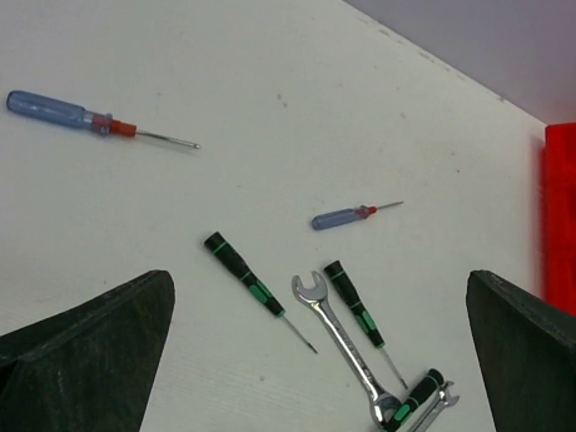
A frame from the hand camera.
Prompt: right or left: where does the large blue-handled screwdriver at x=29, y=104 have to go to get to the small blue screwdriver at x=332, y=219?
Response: right

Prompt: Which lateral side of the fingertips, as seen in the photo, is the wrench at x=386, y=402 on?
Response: right

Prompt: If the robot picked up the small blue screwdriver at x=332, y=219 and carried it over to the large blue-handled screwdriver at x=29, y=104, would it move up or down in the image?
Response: up

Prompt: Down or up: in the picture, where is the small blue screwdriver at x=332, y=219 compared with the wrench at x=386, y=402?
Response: up

